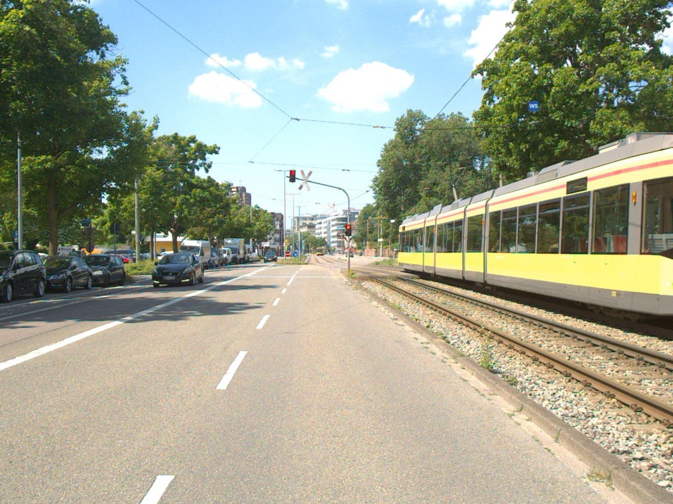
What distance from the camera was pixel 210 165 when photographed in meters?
66.9

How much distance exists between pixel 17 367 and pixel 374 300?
14088 mm

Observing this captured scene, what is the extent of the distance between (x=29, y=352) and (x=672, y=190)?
1365cm

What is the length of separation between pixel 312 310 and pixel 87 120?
50.4ft

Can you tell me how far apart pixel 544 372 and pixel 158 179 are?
4864 centimetres

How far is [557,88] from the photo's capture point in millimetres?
33923

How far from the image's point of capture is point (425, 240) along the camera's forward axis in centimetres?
3714

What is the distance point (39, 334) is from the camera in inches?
508

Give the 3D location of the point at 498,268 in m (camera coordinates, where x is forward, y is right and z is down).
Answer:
(22.26, 5.04, 0.48)

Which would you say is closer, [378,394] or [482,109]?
[378,394]

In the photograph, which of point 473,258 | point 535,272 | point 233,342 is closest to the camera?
point 233,342

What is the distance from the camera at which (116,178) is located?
37171 millimetres

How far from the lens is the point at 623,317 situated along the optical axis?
47.8ft

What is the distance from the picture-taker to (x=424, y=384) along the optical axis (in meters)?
8.15

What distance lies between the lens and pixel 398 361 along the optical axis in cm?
967

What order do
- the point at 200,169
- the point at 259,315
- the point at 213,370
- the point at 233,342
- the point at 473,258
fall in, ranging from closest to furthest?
the point at 213,370 → the point at 233,342 → the point at 259,315 → the point at 473,258 → the point at 200,169

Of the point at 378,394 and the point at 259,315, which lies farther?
the point at 259,315

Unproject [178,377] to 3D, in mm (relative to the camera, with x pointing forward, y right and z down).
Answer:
(8551, -1908, 1436)

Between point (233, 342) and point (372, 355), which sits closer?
point (372, 355)

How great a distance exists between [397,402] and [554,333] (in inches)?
287

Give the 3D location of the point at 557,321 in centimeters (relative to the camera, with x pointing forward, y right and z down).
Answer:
(1557, 481, 143)

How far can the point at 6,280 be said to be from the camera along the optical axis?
74.1ft

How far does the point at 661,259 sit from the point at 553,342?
2.25 meters
